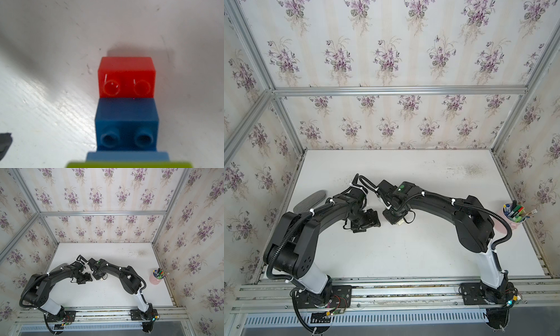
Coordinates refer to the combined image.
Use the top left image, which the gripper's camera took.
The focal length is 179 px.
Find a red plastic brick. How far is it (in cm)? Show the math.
Location: (126, 74)
Edges: (98, 77), (155, 77)
Size in pixels = 155 - 98 = 57 px
True size ≈ 3.0 cm
Distance = focal length × true size / size in pixels = 179 × 3.0 / 57 = 9.4 cm
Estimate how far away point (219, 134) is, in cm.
13.0
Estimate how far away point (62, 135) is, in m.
0.129
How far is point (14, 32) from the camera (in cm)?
10.9
